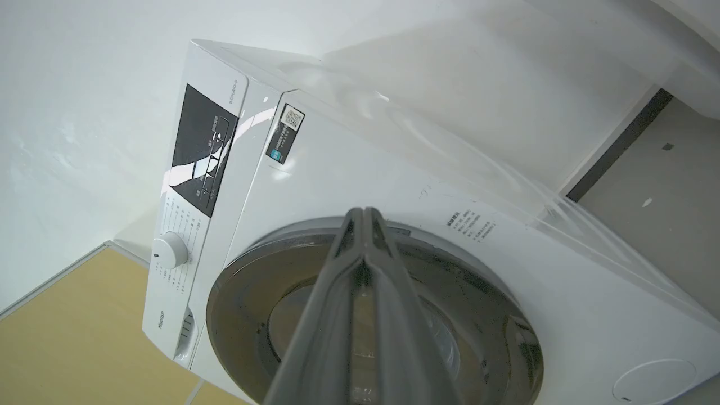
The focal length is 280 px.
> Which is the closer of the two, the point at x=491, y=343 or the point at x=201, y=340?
The point at x=491, y=343.
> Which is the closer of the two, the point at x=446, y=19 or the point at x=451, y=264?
The point at x=451, y=264.
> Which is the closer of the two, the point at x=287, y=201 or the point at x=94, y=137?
The point at x=287, y=201.
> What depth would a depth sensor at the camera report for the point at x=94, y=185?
116.0cm.
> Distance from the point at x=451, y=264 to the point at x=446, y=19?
65.0cm.
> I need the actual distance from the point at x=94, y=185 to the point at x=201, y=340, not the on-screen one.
110.0cm.
